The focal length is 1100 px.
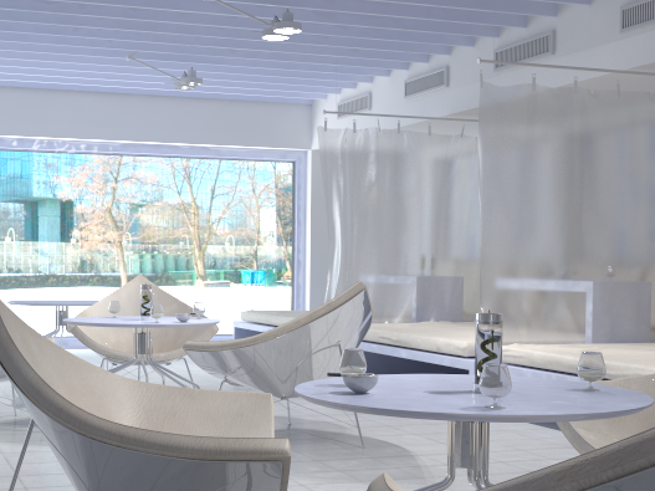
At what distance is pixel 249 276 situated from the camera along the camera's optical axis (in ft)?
42.2

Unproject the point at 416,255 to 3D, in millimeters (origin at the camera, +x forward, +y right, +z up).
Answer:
(8528, 681, -80)

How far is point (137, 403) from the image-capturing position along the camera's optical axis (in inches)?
117

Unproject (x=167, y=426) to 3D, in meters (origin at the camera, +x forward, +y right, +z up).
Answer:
(2.95, -0.43, -0.49)

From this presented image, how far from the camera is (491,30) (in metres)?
8.00

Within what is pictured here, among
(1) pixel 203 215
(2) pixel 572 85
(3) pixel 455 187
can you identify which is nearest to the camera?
(2) pixel 572 85

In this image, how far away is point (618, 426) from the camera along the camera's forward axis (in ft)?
11.0

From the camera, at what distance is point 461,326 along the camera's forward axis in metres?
7.98

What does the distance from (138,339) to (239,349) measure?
3.19 ft

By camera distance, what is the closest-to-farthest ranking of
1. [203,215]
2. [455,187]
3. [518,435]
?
[518,435], [455,187], [203,215]

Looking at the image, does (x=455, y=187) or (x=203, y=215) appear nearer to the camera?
(x=455, y=187)

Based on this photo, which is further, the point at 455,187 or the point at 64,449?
the point at 455,187

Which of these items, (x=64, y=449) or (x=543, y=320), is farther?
(x=543, y=320)

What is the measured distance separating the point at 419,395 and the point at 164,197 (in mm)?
10229

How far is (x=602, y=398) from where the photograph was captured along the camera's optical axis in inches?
99.5

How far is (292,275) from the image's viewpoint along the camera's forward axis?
11.4 metres

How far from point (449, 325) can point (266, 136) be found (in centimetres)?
378

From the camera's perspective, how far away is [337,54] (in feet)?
28.5

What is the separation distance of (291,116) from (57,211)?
288cm

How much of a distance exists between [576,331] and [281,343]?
7.44 ft

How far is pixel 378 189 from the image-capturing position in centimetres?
841

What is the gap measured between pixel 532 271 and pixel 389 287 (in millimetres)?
2262

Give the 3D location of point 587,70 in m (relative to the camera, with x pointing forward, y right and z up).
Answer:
(6.53, 1.48, 1.00)
